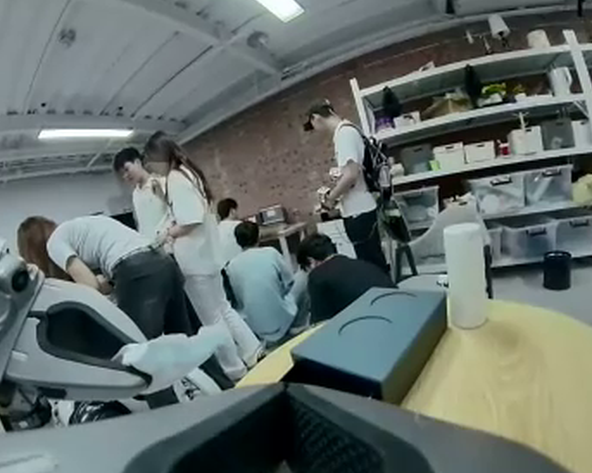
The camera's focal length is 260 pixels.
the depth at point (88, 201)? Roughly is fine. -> 412 centimeters.
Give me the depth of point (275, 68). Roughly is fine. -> 300 centimeters.
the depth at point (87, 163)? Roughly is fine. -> 384 centimeters.
